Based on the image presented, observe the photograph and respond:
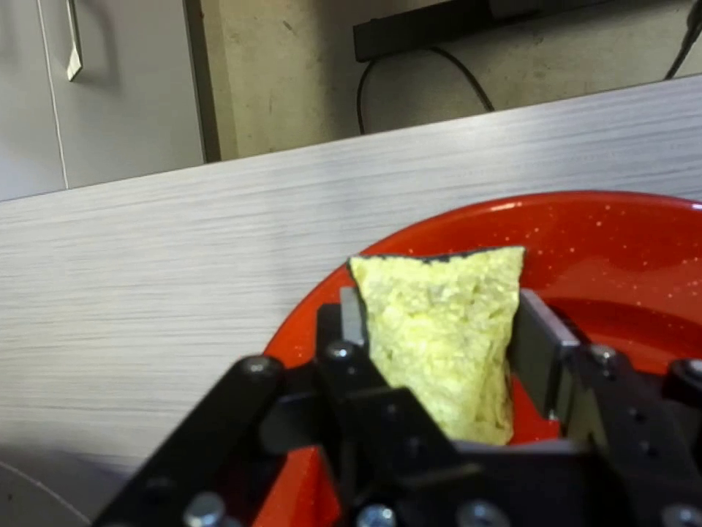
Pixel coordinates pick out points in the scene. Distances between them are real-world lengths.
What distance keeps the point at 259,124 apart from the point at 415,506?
1216 millimetres

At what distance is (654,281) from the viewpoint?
6.40 inches

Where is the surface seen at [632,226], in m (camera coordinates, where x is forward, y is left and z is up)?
(0.157, -0.081, 0.011)

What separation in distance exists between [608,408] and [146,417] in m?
0.223

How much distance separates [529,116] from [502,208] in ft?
0.143

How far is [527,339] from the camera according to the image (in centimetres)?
15.4

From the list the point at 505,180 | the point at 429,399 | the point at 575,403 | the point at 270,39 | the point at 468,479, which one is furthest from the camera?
the point at 270,39

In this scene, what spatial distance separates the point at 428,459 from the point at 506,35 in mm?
1094

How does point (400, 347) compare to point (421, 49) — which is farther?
point (421, 49)

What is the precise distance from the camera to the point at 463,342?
0.499ft

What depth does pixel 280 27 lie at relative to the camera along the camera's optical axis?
1176mm

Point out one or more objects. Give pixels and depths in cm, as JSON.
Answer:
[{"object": "floor", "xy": [284, 72], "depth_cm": 118.6}, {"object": "small rectangular yellow-green sponge", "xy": [444, 292], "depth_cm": 15.3}]

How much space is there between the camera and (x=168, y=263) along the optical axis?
24.5cm

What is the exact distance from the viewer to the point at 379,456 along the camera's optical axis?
8.9cm

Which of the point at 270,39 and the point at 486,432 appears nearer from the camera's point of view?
the point at 486,432

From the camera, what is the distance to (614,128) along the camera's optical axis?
178mm

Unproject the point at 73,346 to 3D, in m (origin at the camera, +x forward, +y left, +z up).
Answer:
(0.271, 0.143, -0.043)

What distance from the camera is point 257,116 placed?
1.220 m
